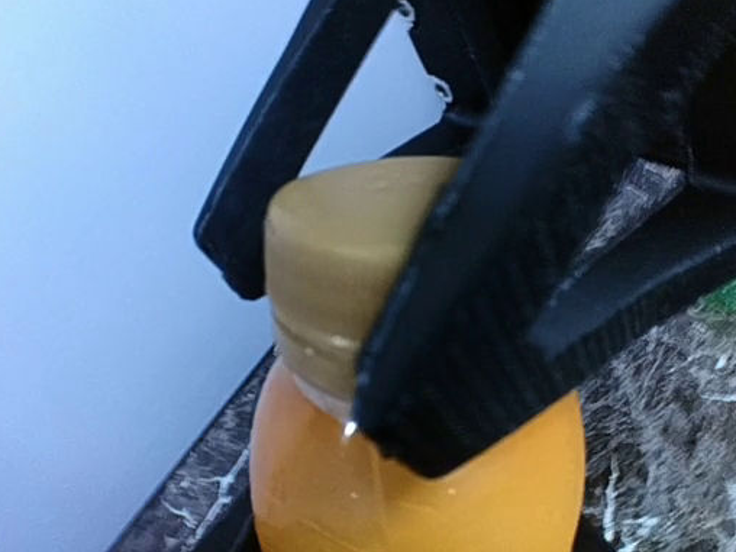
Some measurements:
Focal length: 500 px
To aim at the tan-gold cap seen at 318,280, where should the TCP go, across and up or down?
[A] left: 0.010 m; up: 0.061 m
[B] left: 0.010 m; down: 0.061 m
Answer: A
Give the straight-line distance between the orange bottle seen at 339,510 and the tool tip.
[A] 0.041 m
[B] 0.011 m
[C] 0.006 m
[D] 0.021 m
Answer: A
What's the distance from my viewpoint to the tan-gold cap seen at 318,280?
[A] 0.109 m
[B] 0.053 m
Answer: B
